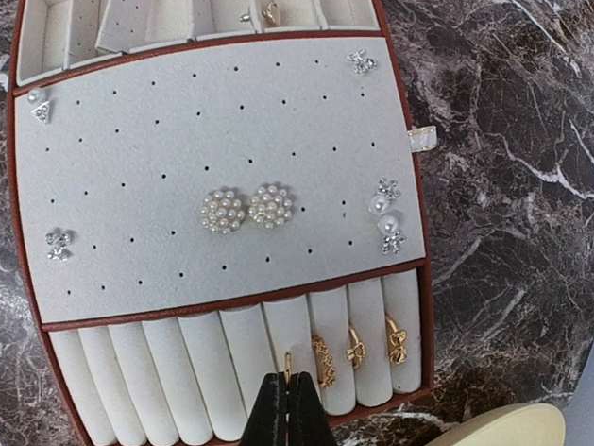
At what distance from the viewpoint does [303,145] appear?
10.6cm

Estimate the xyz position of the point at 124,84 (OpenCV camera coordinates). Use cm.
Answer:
(-5.9, -4.8, 9.4)

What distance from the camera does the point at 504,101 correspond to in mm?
152

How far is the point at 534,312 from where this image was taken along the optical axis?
16.3cm

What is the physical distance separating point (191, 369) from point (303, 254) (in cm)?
5.8

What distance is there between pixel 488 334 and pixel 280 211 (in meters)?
0.143

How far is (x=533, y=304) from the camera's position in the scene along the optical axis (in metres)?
0.163

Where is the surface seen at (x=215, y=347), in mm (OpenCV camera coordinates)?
(-28, 43, 104)

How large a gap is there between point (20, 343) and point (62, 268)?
0.067 metres

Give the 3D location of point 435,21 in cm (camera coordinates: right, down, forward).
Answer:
(7.6, -10.9, 14.2)

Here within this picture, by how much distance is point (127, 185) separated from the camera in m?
0.096

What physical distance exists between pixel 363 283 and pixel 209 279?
0.054 meters

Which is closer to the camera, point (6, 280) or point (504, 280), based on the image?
point (6, 280)

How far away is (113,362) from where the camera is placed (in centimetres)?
9.8

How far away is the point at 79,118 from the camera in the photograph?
91 millimetres

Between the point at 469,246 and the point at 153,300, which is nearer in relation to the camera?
the point at 153,300

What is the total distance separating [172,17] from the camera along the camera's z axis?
0.361 feet

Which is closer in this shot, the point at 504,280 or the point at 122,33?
the point at 122,33

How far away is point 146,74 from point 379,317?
0.398ft

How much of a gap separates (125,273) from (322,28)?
11.3cm

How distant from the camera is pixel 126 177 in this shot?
9.5cm
